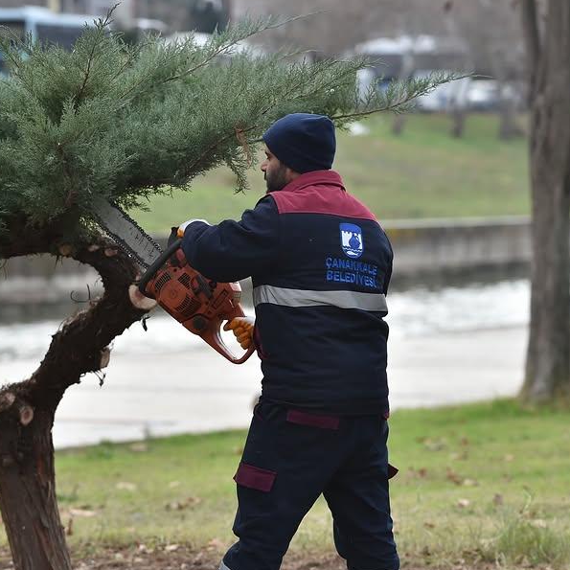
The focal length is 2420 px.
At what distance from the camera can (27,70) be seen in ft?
23.5

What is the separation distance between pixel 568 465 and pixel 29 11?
55403 mm

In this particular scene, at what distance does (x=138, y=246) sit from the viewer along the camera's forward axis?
7.84 metres

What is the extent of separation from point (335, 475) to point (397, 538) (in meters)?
3.50

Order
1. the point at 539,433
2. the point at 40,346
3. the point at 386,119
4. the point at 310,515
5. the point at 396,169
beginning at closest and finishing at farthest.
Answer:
the point at 310,515 < the point at 539,433 < the point at 40,346 < the point at 396,169 < the point at 386,119

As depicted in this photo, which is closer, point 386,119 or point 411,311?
point 411,311

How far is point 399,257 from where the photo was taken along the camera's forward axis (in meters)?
42.6

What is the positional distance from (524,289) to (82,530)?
29421 millimetres

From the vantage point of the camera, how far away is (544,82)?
17.7 meters

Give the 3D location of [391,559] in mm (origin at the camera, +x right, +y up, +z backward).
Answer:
(323, -834, -7346)

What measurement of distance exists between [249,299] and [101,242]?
23.0 meters

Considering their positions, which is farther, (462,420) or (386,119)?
(386,119)

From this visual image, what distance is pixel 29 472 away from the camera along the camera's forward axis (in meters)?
8.51

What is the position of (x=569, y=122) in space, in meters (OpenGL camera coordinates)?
(2.07, 1.19, -17.65)

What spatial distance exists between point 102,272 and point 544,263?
33.0ft

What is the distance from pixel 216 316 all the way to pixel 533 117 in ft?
34.7

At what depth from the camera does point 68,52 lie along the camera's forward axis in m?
7.18

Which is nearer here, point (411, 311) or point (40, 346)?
point (40, 346)

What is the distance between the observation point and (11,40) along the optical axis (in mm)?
7333

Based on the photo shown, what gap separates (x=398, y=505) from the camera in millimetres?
12487

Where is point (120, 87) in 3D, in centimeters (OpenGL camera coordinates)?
(-50, 60, -734)

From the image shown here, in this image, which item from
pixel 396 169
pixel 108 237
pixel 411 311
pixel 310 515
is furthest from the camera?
pixel 396 169

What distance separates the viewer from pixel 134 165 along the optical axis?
7.67 meters
